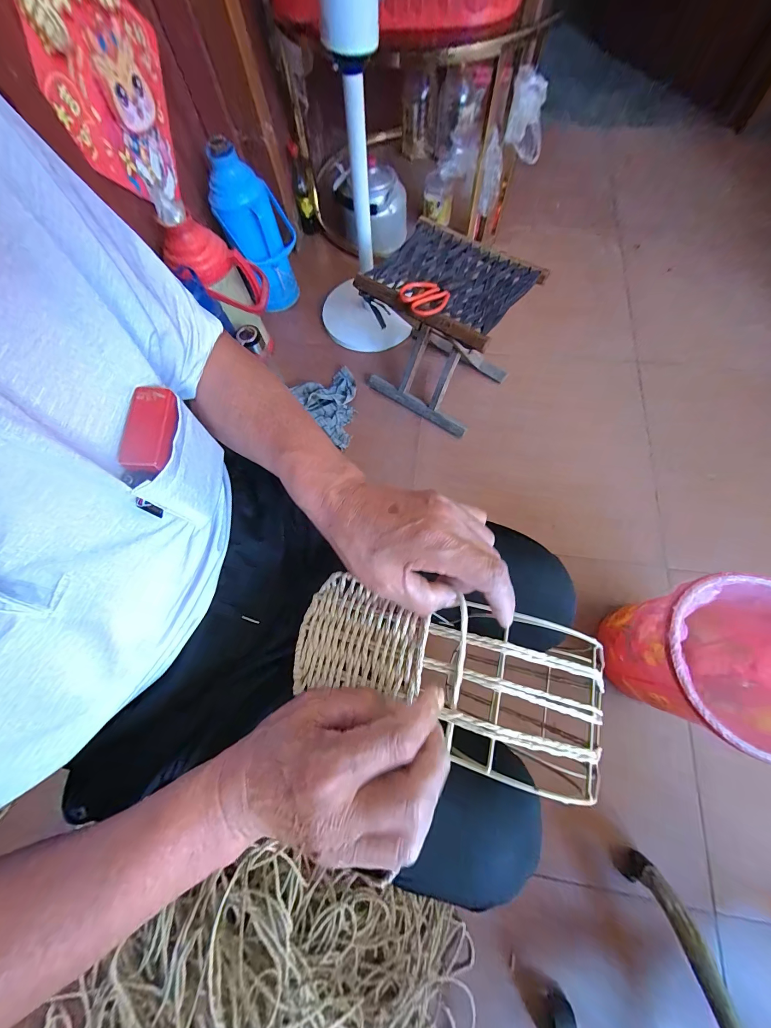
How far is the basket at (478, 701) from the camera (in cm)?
27.3
